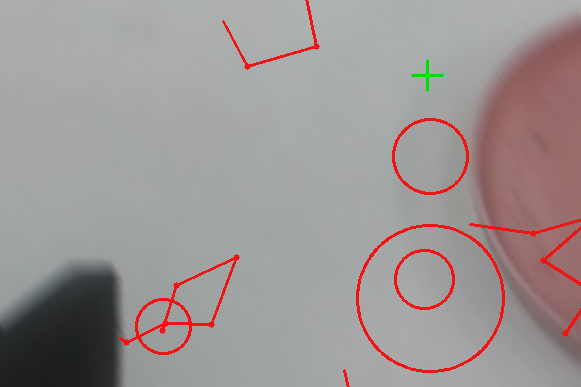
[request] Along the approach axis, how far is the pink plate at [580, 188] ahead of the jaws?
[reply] The pink plate at [580, 188]: 26.4 cm.
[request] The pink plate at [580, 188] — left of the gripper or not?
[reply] no
